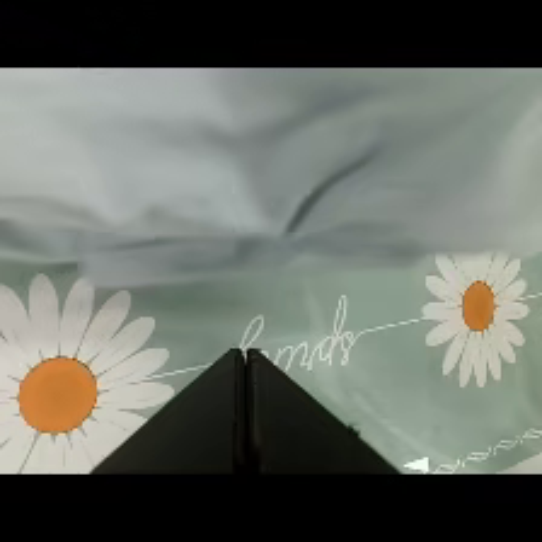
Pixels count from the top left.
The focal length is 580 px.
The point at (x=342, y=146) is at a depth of 38 centimetres.
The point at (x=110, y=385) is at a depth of 30 centimetres.
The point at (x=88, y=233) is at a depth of 29 centimetres.
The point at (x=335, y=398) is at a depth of 37 centimetres.
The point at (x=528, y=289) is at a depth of 47 centimetres.
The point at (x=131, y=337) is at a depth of 30 centimetres.
